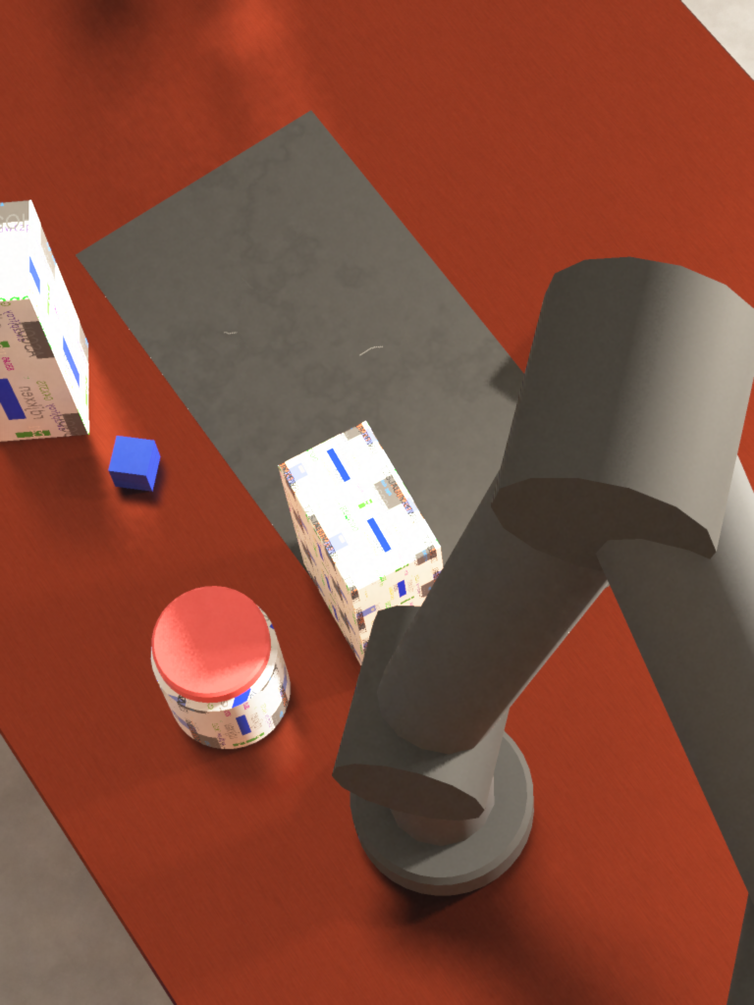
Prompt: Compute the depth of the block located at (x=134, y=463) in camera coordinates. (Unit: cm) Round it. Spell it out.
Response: one hundred sixty-five centimetres

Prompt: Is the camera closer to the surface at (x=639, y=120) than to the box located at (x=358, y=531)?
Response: nope

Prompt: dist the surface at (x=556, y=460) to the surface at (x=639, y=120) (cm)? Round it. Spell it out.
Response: ninety centimetres

